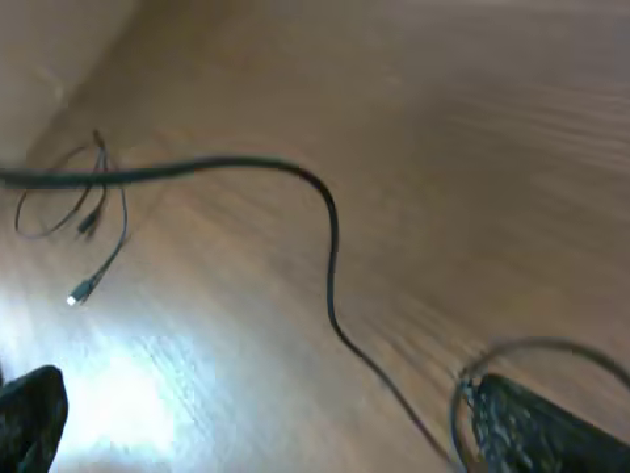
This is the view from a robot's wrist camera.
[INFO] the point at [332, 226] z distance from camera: 13 inches
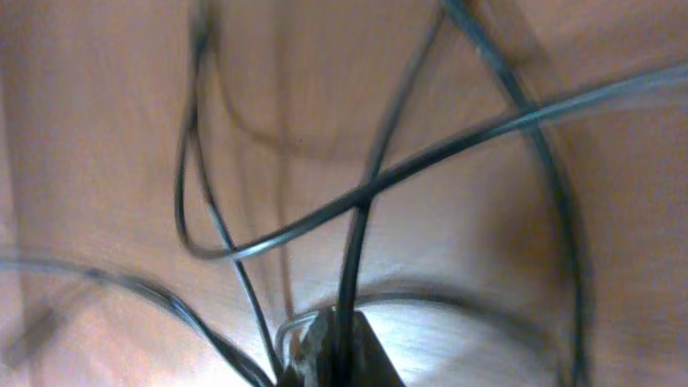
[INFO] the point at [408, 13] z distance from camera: 4 inches
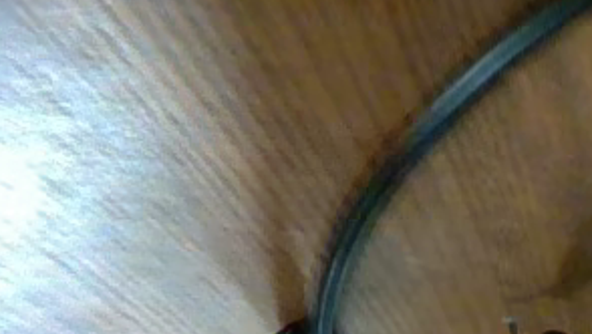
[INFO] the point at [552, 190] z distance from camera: 3 inches
